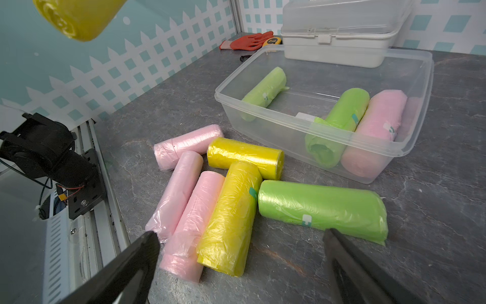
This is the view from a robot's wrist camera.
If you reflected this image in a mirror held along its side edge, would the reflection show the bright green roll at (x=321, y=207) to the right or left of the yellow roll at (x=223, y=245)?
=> left
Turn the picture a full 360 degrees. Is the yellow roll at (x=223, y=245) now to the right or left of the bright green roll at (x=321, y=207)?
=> left
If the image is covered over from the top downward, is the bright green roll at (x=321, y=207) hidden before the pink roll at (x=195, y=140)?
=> no
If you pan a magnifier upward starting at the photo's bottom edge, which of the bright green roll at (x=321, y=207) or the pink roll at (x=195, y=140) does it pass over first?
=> the bright green roll
